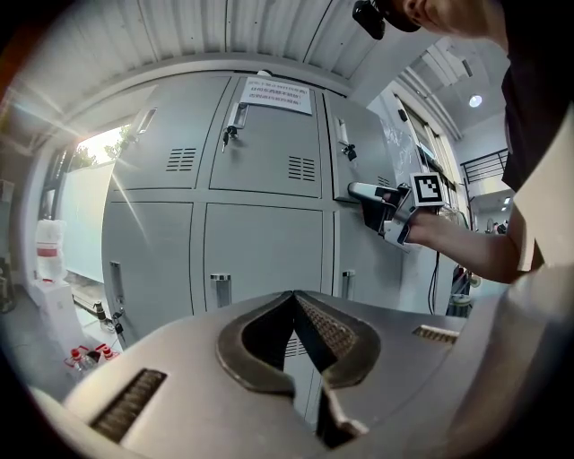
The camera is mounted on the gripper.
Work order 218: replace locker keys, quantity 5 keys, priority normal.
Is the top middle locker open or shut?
Shut

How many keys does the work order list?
The work order lists 5 keys.

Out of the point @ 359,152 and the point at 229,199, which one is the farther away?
point @ 359,152

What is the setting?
A room with grey metal lockers

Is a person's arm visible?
Yes, on the right

